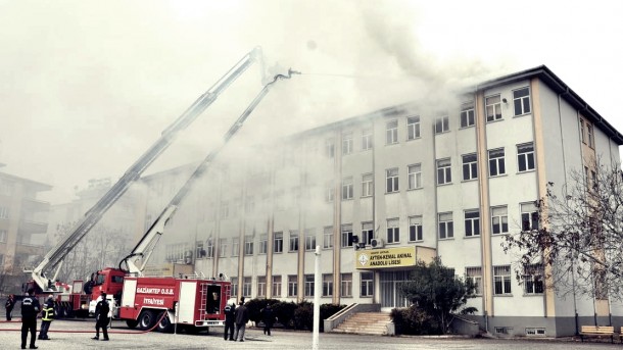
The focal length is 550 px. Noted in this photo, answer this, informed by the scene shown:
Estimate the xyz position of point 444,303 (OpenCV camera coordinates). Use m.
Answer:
(7.35, 7.09, 30.55)

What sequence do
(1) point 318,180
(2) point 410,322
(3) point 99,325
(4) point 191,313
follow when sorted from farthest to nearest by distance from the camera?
(1) point 318,180, (2) point 410,322, (4) point 191,313, (3) point 99,325

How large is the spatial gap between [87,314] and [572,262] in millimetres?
28194

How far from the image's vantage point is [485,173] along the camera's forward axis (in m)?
33.8

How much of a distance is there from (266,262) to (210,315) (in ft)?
62.7

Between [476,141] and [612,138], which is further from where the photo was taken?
[612,138]

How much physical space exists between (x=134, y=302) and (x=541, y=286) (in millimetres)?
21520

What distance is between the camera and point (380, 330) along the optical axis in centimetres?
3209

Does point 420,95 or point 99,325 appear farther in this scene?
point 420,95

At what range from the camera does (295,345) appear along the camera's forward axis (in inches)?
819

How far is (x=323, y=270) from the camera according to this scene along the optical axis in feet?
135

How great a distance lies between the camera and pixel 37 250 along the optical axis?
68.0 m

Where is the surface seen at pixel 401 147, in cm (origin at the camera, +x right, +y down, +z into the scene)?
(624, -190, 3828)

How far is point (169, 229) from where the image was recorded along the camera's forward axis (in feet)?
145

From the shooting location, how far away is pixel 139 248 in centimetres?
3002

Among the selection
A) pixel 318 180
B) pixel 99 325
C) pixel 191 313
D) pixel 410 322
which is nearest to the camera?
pixel 99 325

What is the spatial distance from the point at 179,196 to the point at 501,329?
773 inches

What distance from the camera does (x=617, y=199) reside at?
27.9m

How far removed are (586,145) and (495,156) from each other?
8271 millimetres

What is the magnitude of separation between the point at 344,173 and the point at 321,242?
5.63m

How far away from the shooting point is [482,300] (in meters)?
32.7

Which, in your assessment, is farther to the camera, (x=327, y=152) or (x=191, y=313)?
(x=327, y=152)

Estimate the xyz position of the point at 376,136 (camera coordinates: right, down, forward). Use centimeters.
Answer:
(462, -276, 3947)
